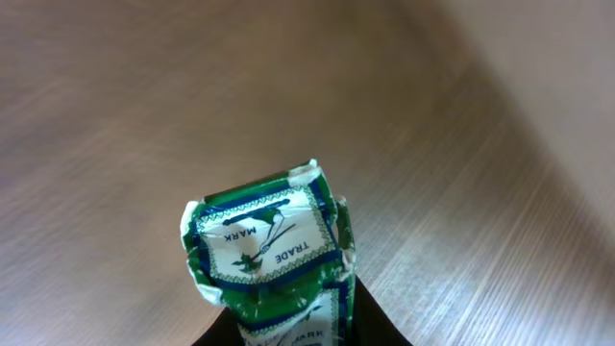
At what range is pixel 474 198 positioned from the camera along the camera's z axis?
23.6 cm

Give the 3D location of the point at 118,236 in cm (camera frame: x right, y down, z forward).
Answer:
(-9.1, 3.2, 15.1)

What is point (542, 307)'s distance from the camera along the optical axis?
25.5cm

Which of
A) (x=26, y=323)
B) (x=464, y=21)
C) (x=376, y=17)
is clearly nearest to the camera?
(x=26, y=323)

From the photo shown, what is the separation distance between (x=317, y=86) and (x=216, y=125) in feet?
0.222

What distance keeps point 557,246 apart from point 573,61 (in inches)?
6.09

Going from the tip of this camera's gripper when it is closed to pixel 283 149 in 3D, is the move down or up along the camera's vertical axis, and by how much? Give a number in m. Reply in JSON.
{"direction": "up", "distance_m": 0.048}

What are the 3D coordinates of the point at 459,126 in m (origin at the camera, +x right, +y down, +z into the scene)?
(0.118, -0.035, 0.237)

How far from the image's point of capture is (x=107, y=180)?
0.495 ft

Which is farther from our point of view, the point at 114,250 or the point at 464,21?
the point at 464,21

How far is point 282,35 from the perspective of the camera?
0.190 meters

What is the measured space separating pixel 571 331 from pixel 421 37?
27.7 cm

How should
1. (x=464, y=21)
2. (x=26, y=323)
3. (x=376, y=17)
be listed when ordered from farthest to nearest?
(x=464, y=21) > (x=376, y=17) > (x=26, y=323)

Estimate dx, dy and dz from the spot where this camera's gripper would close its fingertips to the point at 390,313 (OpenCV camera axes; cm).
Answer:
(5.6, 5.8, 10.7)

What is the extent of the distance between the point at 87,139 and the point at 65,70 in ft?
0.113

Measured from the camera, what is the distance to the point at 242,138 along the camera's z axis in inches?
6.95

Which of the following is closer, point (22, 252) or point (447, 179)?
point (22, 252)

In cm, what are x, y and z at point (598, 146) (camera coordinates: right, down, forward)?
(25.4, -2.2, 26.7)

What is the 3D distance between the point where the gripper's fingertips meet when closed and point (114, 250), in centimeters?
10.7

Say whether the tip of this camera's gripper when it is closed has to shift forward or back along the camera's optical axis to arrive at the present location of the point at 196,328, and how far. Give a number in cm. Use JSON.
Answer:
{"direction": "forward", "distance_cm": 6.5}

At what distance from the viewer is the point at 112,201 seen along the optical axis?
5.95 inches

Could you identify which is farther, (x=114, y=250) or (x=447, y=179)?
(x=447, y=179)

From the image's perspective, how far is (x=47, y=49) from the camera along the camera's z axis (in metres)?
0.146

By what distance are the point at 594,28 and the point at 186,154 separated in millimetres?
303

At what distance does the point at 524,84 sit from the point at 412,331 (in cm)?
21.9

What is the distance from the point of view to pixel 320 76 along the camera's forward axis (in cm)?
19.7

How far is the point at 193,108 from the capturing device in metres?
0.168
